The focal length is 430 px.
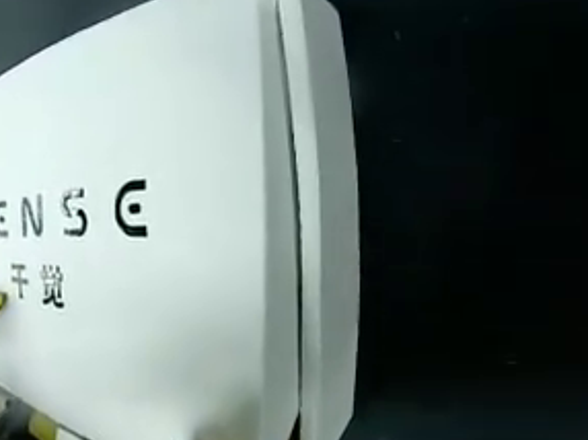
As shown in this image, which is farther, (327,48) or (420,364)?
(420,364)

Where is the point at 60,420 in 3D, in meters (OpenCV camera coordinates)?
(-0.078, 0.067, 0.120)

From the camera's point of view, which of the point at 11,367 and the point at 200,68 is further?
the point at 11,367

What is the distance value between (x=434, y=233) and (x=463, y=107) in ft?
0.124

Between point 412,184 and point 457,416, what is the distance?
0.077m

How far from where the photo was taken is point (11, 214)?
12.3cm

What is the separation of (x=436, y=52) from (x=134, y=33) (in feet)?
0.270

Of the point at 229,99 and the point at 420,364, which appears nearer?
the point at 229,99

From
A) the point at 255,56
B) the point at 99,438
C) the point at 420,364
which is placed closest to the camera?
the point at 255,56

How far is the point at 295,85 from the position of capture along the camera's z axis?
0.087 m

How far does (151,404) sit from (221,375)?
2.6 cm

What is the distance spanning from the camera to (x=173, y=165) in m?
0.091

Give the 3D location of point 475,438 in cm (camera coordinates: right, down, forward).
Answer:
(6.7, 7.0, 12.7)

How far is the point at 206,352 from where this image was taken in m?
0.091

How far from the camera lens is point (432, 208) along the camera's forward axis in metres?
0.125

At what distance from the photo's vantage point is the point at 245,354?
0.285 feet

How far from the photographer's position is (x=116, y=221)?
0.328 ft

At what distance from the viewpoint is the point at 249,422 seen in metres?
0.088

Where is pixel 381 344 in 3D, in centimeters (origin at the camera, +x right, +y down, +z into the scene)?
(3.0, 4.0, 13.8)

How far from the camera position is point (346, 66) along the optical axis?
127 millimetres

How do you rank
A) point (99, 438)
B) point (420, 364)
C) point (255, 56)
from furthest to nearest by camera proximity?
point (420, 364)
point (99, 438)
point (255, 56)

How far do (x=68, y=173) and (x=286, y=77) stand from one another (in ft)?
0.214

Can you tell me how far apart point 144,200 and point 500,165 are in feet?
0.316
